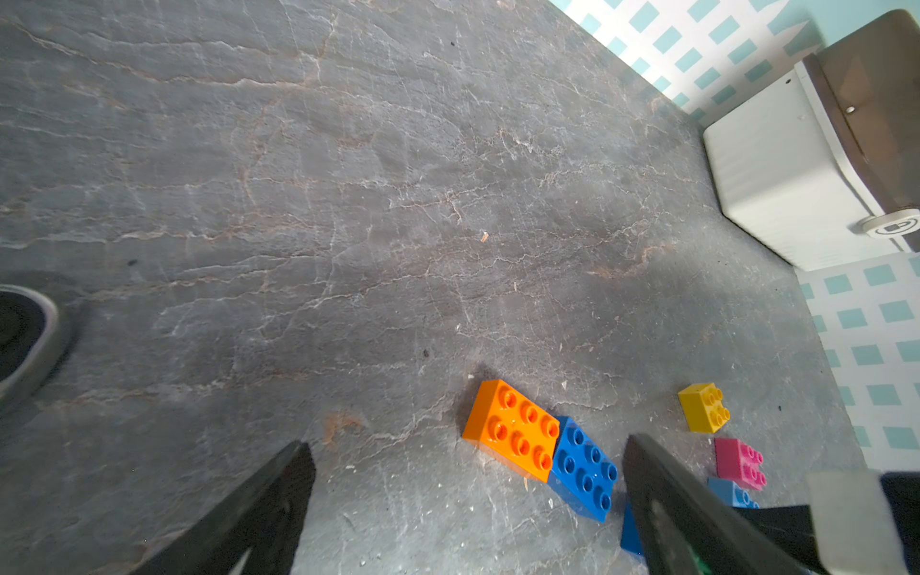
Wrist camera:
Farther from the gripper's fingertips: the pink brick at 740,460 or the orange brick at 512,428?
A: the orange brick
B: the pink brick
B

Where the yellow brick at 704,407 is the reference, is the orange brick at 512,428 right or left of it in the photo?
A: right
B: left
B

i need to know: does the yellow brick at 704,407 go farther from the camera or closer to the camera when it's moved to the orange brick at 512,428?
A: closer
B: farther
A

